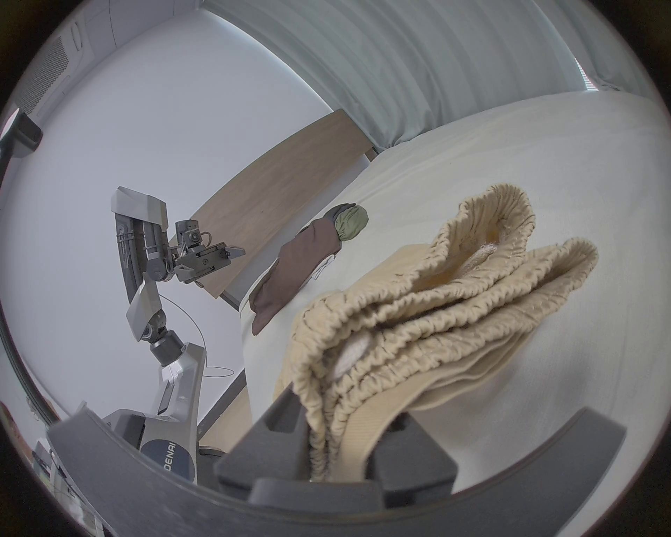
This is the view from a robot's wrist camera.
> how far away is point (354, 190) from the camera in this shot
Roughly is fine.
85 cm
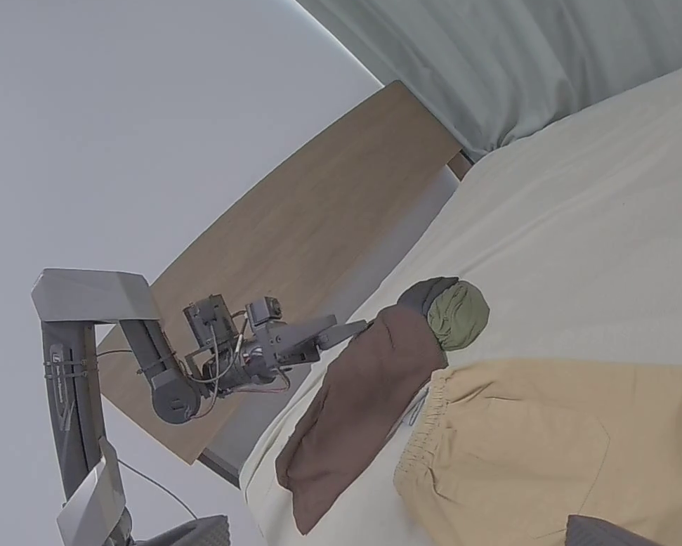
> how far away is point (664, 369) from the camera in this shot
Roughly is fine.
22 cm
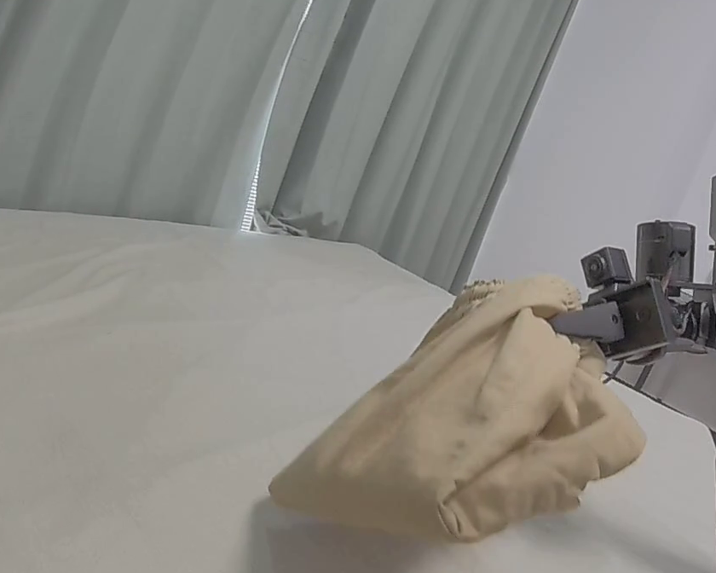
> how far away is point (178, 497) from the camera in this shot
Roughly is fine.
33 cm
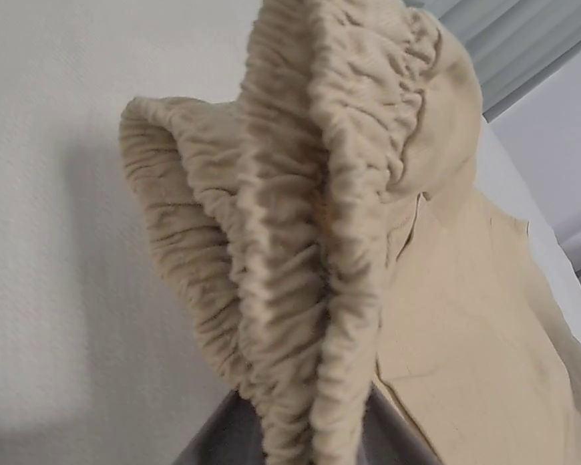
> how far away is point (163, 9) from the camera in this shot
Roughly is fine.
16 cm
